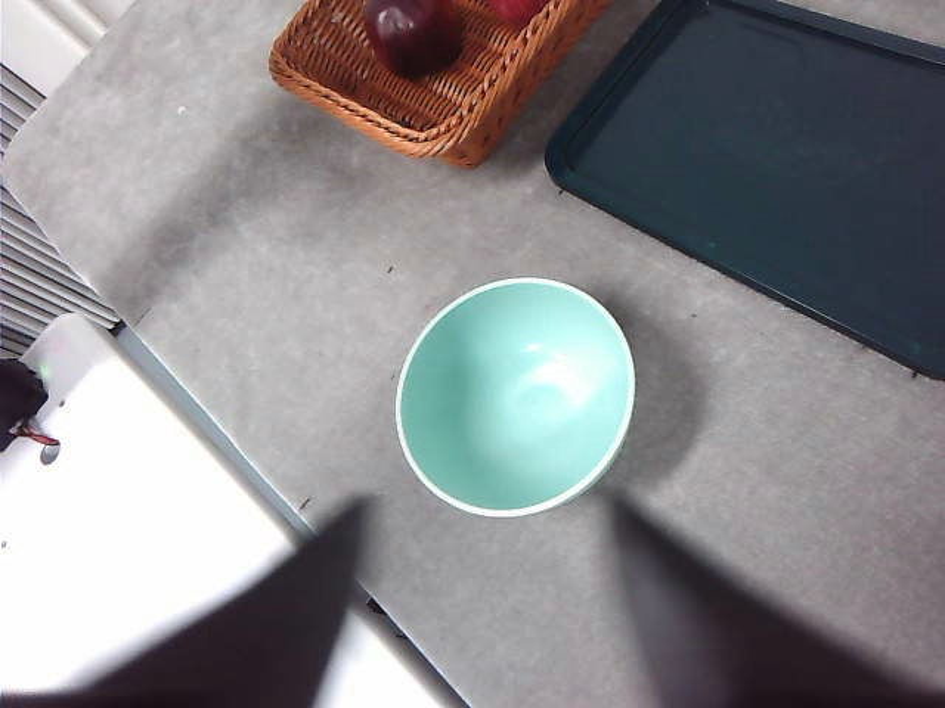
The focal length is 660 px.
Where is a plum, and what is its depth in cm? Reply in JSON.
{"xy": [415, 33], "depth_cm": 44.3}
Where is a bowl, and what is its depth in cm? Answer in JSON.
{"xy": [516, 396], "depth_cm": 36.4}
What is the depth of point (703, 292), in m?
0.358
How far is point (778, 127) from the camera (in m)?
0.372
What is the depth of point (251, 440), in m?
0.430
